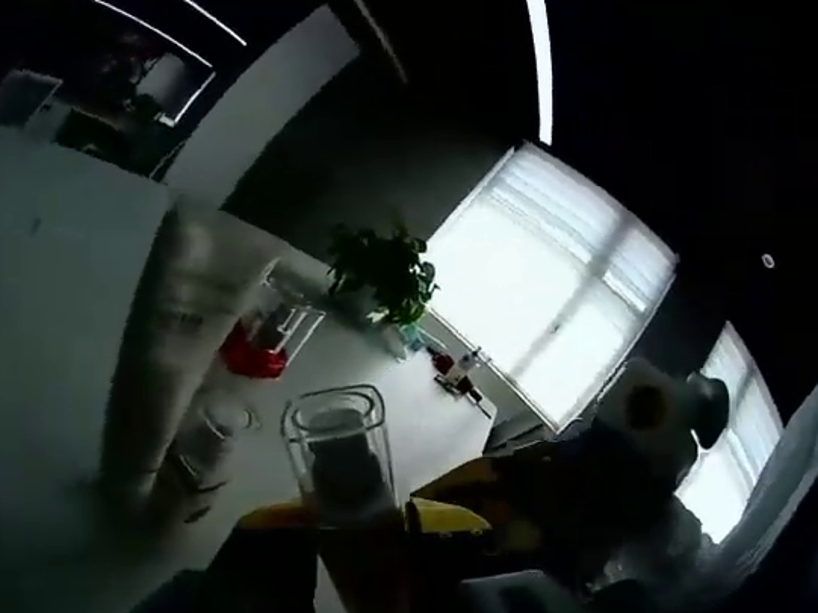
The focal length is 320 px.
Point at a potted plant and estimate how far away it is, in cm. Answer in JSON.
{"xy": [383, 279], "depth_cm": 94.1}
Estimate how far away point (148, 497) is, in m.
0.164
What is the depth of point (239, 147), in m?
2.248
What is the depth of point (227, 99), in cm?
179.3
